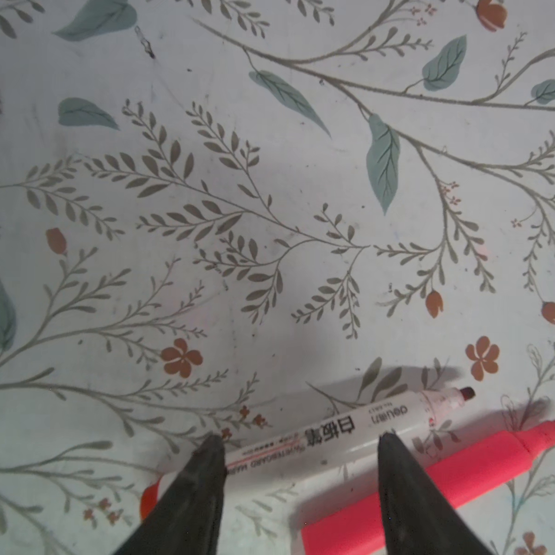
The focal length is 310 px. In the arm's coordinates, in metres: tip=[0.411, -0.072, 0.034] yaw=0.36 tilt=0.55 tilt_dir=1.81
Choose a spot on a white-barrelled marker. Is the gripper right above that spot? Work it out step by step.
White-barrelled marker: pixel (334, 435)
Spot straight below the gripper: (297, 421)
Gap right in the image ≈ 0.013 m
Gap up in the image ≈ -0.004 m
Image right, in the arm's axes = (cos(yaw), sin(yaw)) = (cos(0.36), sin(0.36)) = (0.936, 0.352)
Image up, in the arm's axes = (-sin(yaw), cos(yaw)) = (-0.352, 0.936)
Move = gap right × image right + gap up × image up = 0.013 × (0.936, 0.352) + (-0.004) × (-0.352, 0.936) = (0.014, 0.001) m
New position = tip + move = (0.411, -0.072) + (0.014, 0.001) = (0.425, -0.071) m
Distance to move = √(0.014² + 0.001²) = 0.014 m
Lined up (within 0.02 m)? 0.014 < 0.02, so yes
